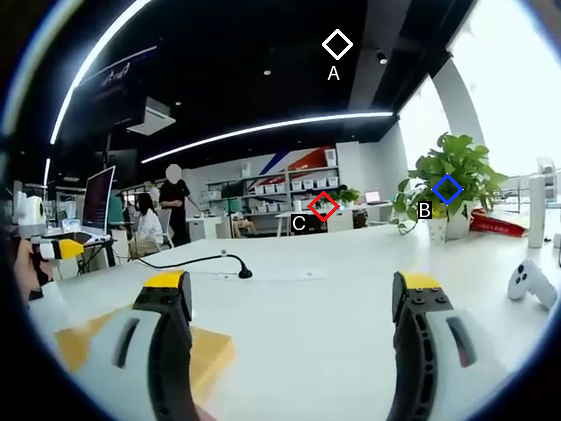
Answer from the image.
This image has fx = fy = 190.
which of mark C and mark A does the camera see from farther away mark C
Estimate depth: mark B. roughly 0.42 meters
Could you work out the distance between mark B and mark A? roughly 2.44 meters
